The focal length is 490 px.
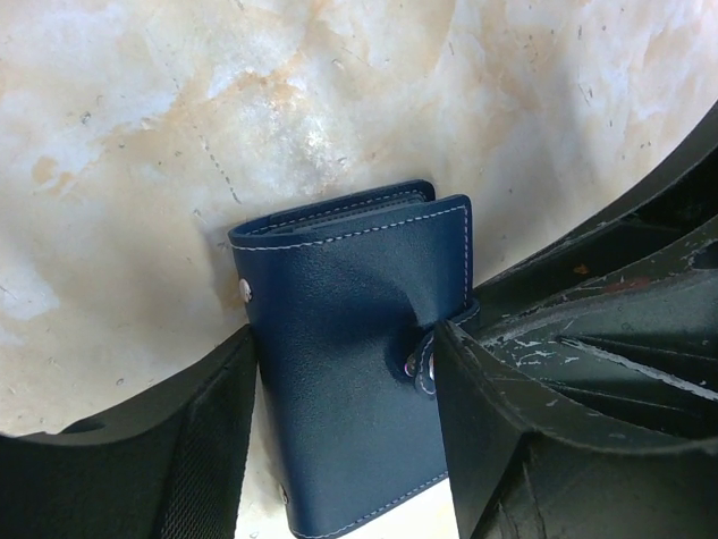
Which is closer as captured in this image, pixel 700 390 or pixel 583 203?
pixel 700 390

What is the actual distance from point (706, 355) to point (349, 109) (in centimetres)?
12.4

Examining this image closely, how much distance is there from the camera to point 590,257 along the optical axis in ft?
0.523

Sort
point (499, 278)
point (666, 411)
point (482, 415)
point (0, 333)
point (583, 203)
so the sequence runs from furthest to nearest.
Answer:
point (583, 203)
point (499, 278)
point (666, 411)
point (0, 333)
point (482, 415)

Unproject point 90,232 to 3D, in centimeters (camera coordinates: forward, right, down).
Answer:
(12.5, -7.0, -1.0)

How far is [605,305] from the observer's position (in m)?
0.132

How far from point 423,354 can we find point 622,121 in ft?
0.460

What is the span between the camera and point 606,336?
14.3cm

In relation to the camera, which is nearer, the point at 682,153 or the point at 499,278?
the point at 682,153

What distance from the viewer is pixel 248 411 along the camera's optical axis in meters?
0.126

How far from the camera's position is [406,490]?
0.552 ft

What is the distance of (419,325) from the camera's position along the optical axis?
0.508ft

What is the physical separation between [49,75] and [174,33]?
0.103ft

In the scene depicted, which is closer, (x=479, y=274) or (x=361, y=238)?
(x=361, y=238)

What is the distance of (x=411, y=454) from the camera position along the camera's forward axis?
0.165 meters

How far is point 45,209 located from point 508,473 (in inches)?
4.71

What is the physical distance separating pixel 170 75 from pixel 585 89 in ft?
0.518

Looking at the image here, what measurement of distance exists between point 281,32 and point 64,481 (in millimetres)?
124

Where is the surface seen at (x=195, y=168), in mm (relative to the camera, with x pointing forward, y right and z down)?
(134, -45, -28)

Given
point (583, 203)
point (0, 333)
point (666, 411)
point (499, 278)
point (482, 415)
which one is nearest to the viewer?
point (482, 415)

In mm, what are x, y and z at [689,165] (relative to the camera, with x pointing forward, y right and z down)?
(142, 95, -30)

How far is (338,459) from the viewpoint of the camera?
0.152 m

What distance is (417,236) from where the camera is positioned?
0.147m
